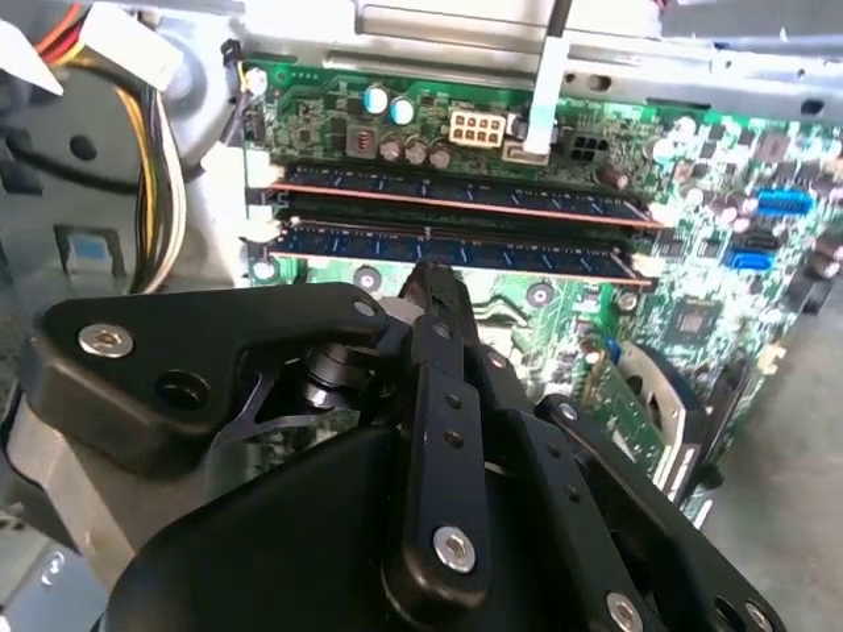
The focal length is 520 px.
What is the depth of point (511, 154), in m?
0.19
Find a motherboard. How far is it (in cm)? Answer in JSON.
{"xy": [672, 231], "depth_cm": 19.2}
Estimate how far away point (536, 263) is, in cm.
19.0
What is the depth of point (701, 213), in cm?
21.0
